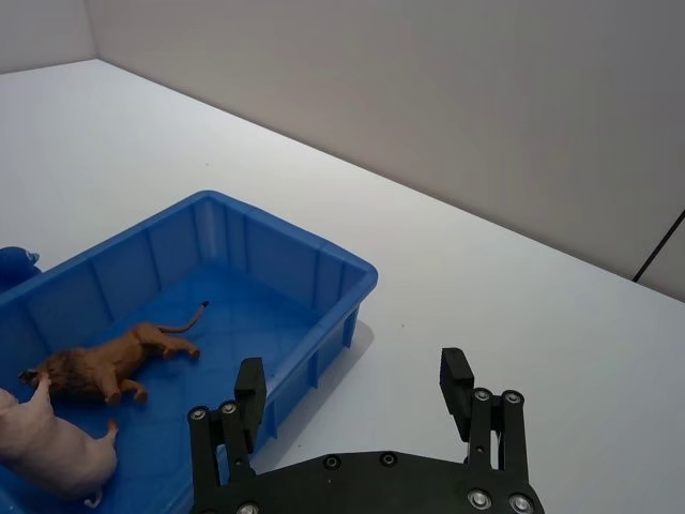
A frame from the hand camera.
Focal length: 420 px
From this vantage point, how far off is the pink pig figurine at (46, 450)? 19.7 cm.
